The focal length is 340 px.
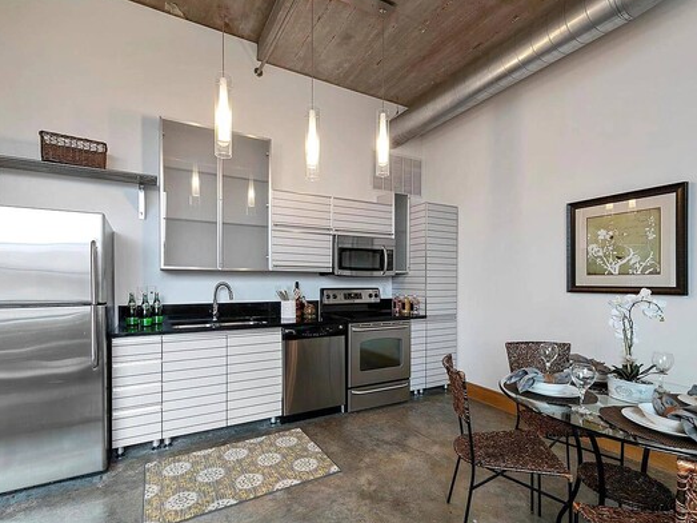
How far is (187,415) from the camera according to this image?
2.71m

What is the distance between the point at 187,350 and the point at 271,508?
135 cm

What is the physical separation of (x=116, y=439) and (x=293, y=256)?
211 cm

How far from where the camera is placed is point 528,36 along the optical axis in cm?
278

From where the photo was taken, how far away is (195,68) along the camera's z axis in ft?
11.3

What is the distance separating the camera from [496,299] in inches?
145

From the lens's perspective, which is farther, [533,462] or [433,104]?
[433,104]

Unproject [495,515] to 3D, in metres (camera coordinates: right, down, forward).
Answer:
(0.85, 1.47, 1.94)

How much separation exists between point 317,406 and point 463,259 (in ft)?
7.76

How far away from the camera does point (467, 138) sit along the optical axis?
161 inches

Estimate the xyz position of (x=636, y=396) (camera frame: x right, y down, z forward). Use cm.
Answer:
(135, 64, 160)

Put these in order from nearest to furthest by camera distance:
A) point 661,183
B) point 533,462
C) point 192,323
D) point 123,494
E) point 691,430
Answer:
point 691,430 < point 533,462 < point 123,494 < point 661,183 < point 192,323

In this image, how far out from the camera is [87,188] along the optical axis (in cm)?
295

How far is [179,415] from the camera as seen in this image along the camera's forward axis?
268 cm

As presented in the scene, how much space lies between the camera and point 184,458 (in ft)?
8.17

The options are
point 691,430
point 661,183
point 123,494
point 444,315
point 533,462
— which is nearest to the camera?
point 691,430

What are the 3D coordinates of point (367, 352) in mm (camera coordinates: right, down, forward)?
(192, 957, 3516)

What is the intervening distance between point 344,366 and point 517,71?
3.09 meters

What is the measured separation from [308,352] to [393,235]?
1.80m

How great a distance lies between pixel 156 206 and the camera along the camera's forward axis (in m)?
3.20

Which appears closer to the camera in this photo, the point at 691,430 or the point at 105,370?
the point at 691,430

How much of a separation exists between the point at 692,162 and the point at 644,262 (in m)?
0.72

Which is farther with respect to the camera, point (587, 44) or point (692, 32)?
point (587, 44)
